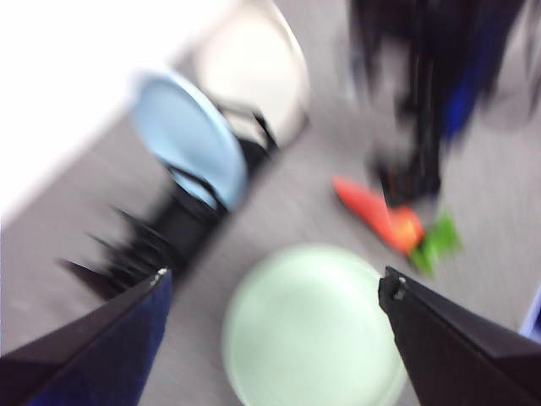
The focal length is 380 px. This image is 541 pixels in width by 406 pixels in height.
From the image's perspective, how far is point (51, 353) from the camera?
7.8cm

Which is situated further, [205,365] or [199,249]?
[199,249]

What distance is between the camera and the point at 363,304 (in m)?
0.452

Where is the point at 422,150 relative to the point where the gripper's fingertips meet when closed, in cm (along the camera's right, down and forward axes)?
(12.2, -7.2, 19.0)

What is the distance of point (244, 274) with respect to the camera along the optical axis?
51.8 centimetres

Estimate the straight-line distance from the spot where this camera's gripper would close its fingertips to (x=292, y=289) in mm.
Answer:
362

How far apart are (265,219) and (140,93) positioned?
24.7 cm

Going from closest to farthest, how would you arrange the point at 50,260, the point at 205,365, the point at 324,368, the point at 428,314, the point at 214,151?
the point at 428,314 → the point at 324,368 → the point at 205,365 → the point at 214,151 → the point at 50,260

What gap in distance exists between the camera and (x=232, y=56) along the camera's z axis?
24.07 inches

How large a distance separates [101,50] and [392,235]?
63.7 cm

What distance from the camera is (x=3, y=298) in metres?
0.611

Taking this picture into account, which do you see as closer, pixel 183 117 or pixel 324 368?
pixel 324 368

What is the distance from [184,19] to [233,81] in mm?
331

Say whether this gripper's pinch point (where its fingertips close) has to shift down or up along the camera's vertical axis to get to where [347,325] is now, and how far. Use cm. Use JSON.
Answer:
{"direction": "down", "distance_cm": 11.3}

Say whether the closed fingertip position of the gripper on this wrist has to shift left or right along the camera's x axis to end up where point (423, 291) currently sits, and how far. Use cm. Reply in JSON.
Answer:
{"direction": "right", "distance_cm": 4.2}

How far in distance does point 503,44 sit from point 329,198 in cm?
32.9

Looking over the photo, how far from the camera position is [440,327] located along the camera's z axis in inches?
3.71

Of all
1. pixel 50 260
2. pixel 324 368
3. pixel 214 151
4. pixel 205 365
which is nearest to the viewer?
pixel 324 368

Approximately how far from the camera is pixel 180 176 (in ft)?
1.864

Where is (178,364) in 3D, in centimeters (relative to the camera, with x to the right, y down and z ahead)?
(-12.0, 19.8, 47.2)

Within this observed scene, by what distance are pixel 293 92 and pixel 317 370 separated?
372mm

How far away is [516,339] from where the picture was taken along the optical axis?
84mm

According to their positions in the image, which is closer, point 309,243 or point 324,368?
point 324,368

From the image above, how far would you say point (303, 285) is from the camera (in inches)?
19.02

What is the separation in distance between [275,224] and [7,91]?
0.504 metres

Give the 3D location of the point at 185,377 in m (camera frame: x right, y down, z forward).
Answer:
(-0.109, 0.208, 0.461)

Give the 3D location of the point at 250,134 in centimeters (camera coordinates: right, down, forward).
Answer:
(-4.1, -10.8, 60.4)
